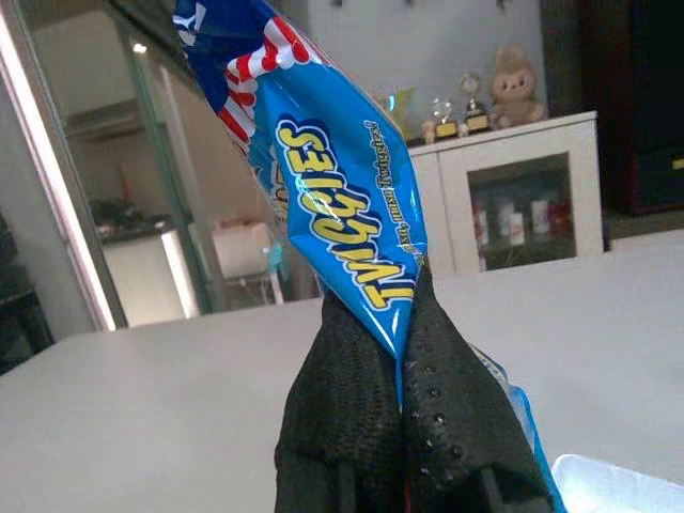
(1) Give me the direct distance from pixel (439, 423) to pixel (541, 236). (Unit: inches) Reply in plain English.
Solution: Close to 44.3 in.
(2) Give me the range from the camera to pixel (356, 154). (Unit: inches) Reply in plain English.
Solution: Maybe 3.7 in.
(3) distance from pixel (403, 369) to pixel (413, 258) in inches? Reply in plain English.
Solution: About 1.2 in, straight-line.
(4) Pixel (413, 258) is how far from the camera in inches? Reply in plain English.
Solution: 3.6 in, roughly.
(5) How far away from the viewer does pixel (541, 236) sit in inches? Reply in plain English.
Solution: I'd say 42.2 in.
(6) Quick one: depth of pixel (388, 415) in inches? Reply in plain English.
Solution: Around 2.4 in.
